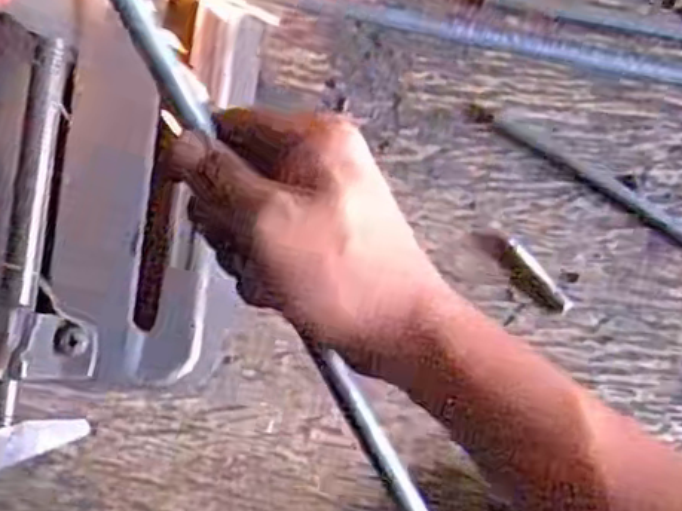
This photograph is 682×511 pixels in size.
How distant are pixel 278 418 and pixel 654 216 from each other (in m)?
0.29

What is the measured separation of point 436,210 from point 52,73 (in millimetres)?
246

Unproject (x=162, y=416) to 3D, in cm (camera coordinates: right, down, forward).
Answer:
(-11.1, 10.2, 57.8)

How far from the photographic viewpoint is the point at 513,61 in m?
0.61

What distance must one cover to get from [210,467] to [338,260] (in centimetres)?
31.2

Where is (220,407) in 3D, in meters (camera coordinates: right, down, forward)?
(-0.076, 0.097, 0.582)

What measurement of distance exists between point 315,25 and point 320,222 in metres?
0.33

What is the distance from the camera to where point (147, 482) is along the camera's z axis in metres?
0.58

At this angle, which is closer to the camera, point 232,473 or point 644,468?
point 644,468

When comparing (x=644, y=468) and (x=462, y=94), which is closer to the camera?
(x=644, y=468)

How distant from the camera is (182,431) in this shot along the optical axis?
1.899 feet

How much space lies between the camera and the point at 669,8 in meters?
0.61

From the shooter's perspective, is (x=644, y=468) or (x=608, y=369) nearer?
(x=644, y=468)

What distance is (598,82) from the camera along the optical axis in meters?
0.61

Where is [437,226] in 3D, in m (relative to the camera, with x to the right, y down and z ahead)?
(0.065, -0.019, 0.599)

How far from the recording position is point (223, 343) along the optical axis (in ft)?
1.91

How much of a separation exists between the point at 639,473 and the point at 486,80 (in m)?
0.39

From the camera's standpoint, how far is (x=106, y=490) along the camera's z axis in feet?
1.89

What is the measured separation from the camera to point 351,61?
0.61 metres

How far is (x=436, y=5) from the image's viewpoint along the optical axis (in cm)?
61.1

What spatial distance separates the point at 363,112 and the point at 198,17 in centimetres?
12.5
